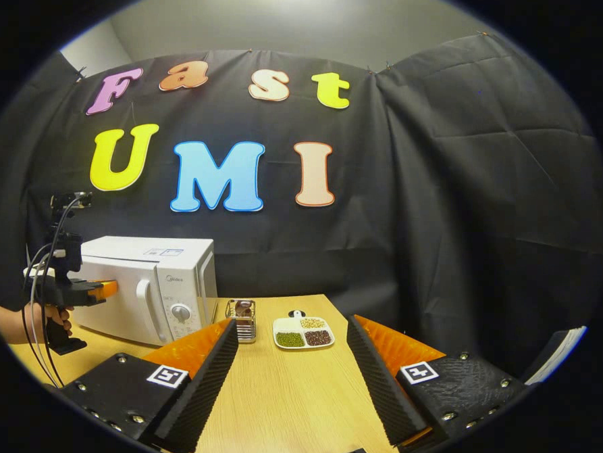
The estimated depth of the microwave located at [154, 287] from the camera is 352mm.
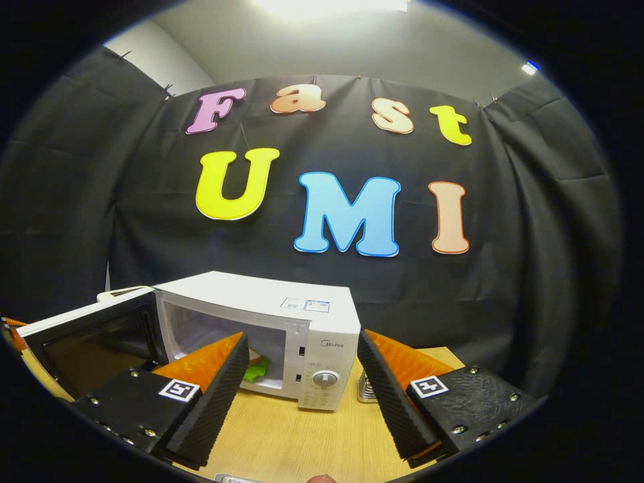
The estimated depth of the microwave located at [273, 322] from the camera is 315mm.
